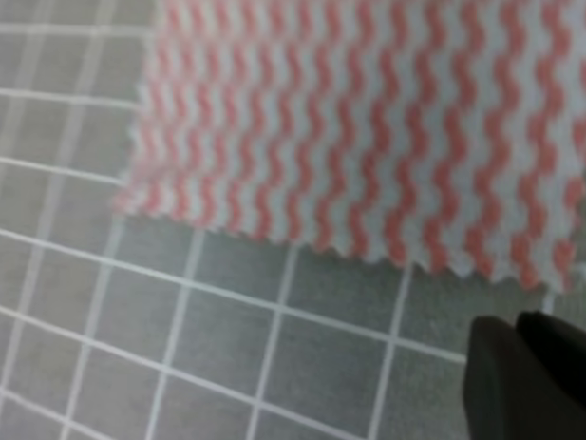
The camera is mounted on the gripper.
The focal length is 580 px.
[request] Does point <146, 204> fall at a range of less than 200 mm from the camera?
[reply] no
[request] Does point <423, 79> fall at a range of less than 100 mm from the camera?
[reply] no
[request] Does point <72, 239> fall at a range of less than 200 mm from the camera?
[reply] no
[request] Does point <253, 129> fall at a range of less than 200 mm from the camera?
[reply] no
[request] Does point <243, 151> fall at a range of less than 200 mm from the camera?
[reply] no
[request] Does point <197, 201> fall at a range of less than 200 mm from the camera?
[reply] no
